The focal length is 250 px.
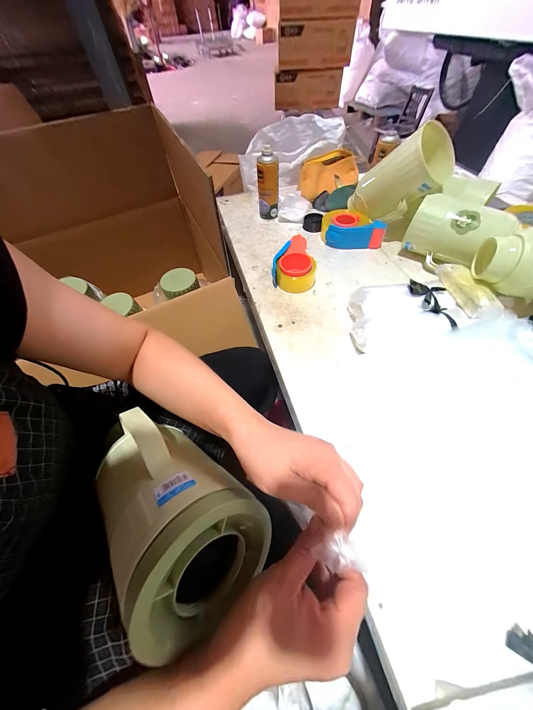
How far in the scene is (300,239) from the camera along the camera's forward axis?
64.4 centimetres

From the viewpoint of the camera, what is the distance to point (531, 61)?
1.224 m

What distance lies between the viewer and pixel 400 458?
0.412 m

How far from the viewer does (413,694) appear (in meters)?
0.258

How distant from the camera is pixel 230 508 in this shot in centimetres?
21.5

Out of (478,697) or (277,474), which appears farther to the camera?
(478,697)

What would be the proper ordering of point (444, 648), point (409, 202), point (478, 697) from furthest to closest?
point (409, 202) → point (444, 648) → point (478, 697)

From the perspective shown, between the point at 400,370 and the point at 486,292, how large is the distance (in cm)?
24.9

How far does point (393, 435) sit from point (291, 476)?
11.59 inches

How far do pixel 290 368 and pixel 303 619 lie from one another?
1.166ft

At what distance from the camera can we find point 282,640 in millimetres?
174

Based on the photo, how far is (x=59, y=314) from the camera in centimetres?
24.7

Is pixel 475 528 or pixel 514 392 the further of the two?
pixel 514 392

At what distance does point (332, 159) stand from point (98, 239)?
2.674ft

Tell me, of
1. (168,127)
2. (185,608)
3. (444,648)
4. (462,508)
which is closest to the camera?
(185,608)

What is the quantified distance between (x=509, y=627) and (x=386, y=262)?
0.683 meters

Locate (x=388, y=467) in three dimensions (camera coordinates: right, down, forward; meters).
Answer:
(0.202, 0.187, 0.408)

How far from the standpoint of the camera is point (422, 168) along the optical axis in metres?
0.544

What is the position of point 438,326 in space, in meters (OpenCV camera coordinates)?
(0.339, -0.055, 0.483)

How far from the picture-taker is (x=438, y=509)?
1.203 feet

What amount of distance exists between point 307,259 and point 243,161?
1.902 feet

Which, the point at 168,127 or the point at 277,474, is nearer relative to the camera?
the point at 277,474

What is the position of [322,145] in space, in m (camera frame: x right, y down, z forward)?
(0.209, -0.785, 0.917)
